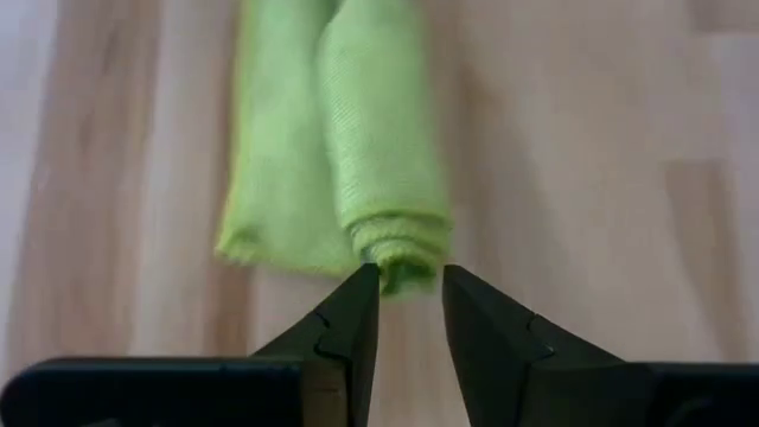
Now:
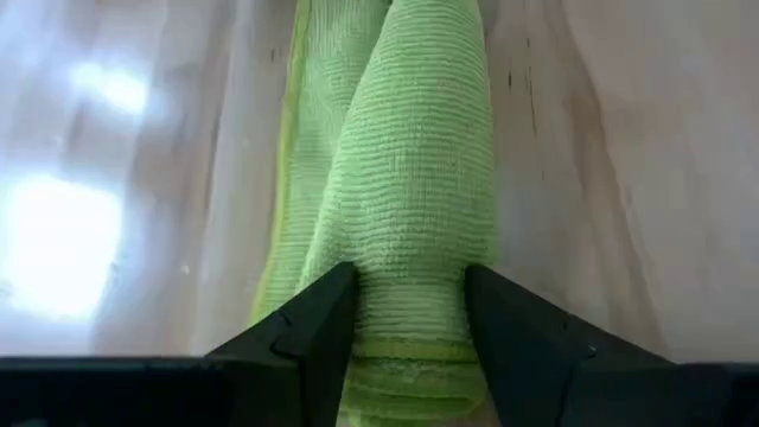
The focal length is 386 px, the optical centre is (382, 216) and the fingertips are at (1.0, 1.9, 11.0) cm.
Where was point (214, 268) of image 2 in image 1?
[160, 186]
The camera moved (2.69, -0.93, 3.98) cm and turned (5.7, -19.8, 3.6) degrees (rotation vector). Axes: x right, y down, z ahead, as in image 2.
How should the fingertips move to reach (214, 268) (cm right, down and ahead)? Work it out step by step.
In image 1: (160, 186)
Lens distortion: small
Without the rotation = (160, 186) rotated by (-5.7, 19.8, -3.6) degrees = (313, 234)
Disparity in x = 313 − 214 = 99 px
Pixels from centre = 313 − 382 = -69 px
Depth = (focal length × move right − pixels from centre × move ahead) ÷ disparity = (386 × 2.69 − (-69) × 3.98) ÷ 99 = (1038.34 − (-274.62)) ÷ 99 = 1312.96 ÷ 99 = 13.3 cm
Right of the camera = (x − centre x) × depth ÷ focal length = (214 − 382) × 13.3 ÷ 386 = -5.8 cm
Down from the camera = (y − centre y) × depth ÷ focal length = (268 − 216) × 13.3 ÷ 386 = 1.8 cm
Offset = (right, down, depth) − fingertips = (-5.8, 1.8, 13.3) − (1.0, 1.9, 11.0) = (-6.8, -0.1, 2.3) cm
Between the fingers? no
